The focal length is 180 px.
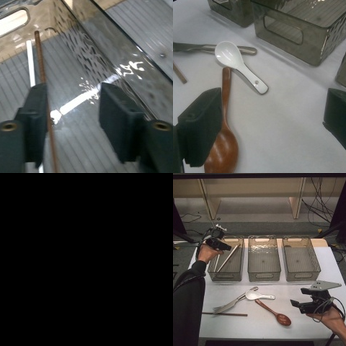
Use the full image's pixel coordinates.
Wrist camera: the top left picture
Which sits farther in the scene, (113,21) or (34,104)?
(113,21)

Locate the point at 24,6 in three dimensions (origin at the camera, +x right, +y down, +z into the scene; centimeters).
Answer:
(-7.6, -9.8, 20.6)

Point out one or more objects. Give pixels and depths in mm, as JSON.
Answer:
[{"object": "thin brown chopstick", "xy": [41, 60], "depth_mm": 248}]

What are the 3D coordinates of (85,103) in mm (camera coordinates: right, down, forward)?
(-3, 22, 235)

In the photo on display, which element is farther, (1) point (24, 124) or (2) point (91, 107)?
(2) point (91, 107)

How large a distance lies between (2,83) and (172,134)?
0.714ft

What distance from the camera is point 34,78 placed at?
232 mm

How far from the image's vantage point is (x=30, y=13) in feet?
0.731

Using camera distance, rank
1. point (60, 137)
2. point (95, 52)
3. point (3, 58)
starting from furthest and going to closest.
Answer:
point (3, 58) → point (60, 137) → point (95, 52)

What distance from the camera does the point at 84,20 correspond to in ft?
0.795

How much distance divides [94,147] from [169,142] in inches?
6.52

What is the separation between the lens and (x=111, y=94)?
91 mm

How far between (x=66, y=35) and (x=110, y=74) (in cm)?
9.2

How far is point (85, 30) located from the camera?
0.189 metres

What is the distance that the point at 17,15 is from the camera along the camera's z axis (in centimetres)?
21.5

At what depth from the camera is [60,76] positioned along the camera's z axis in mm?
244

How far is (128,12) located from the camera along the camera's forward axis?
0.297 meters

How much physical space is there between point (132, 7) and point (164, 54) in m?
0.093
